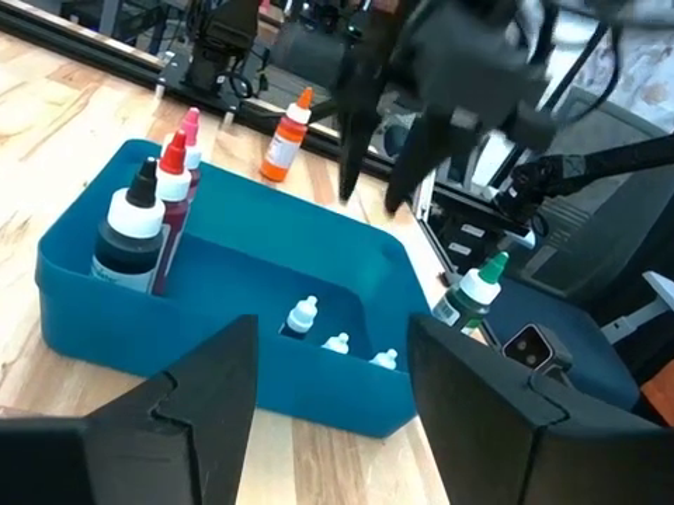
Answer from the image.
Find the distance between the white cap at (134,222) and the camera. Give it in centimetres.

23.3

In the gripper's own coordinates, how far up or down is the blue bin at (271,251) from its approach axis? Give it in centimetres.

down: 8.6

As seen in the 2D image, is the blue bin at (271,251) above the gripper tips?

yes

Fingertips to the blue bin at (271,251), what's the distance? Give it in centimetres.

32.0

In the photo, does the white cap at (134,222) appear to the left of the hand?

yes

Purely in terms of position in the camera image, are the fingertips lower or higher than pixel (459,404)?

higher

